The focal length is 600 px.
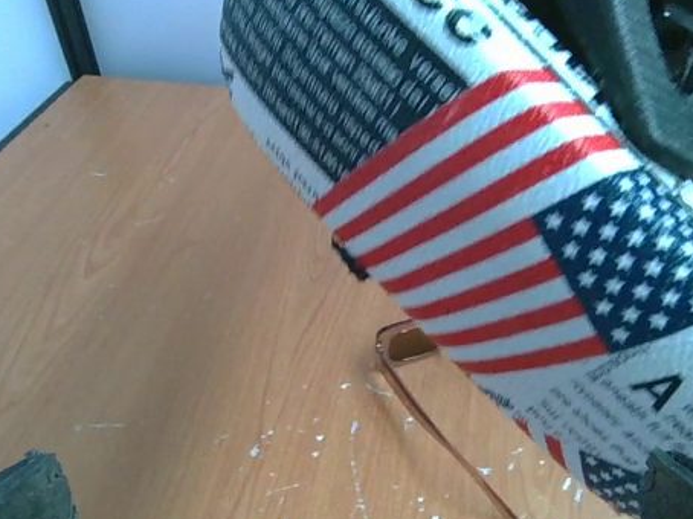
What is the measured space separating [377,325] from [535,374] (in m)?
0.357

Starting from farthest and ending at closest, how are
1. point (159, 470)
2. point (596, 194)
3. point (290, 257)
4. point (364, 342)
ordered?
point (290, 257), point (364, 342), point (159, 470), point (596, 194)

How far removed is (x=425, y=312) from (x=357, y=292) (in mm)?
373

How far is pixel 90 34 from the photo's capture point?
2.644 ft

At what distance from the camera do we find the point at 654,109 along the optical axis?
0.108 m

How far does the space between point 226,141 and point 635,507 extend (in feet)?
2.025

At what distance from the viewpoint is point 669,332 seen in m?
0.100

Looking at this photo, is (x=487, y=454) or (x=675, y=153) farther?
(x=487, y=454)

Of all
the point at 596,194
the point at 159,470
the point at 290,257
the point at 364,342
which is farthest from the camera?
the point at 290,257

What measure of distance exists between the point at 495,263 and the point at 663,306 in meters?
0.029

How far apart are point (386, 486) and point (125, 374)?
0.207 metres

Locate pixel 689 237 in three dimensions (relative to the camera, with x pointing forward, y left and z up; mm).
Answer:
(99, -57, 4)

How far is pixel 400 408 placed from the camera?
41.8 cm

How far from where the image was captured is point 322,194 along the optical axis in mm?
134

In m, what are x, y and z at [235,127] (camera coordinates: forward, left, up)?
(0.699, 0.129, 0.153)

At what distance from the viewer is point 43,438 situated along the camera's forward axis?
40.0 centimetres

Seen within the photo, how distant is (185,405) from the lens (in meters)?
0.419

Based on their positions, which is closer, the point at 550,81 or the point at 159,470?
the point at 550,81

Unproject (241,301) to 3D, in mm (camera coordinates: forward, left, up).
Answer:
(494, 86, -35)

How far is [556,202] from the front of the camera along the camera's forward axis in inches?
4.05

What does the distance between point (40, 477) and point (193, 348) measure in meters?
0.380

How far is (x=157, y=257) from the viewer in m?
0.534
